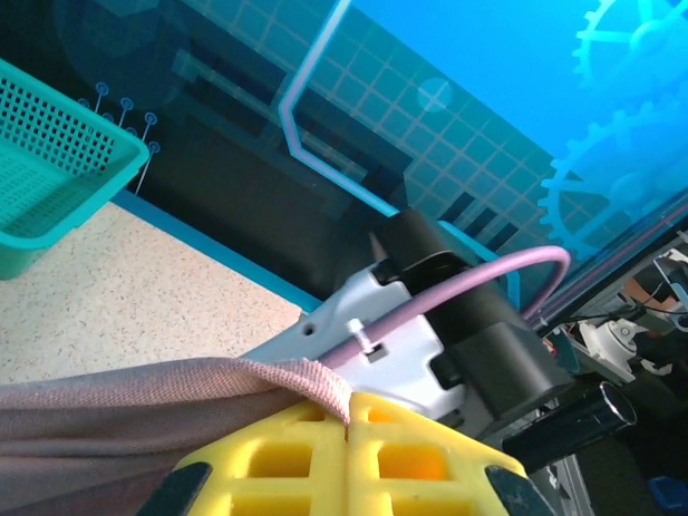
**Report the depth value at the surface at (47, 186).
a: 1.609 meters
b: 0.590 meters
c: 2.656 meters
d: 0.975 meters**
b: 0.590 meters

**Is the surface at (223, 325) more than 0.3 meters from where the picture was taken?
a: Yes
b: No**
a: Yes

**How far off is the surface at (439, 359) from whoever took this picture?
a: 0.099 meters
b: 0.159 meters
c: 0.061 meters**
b: 0.159 meters

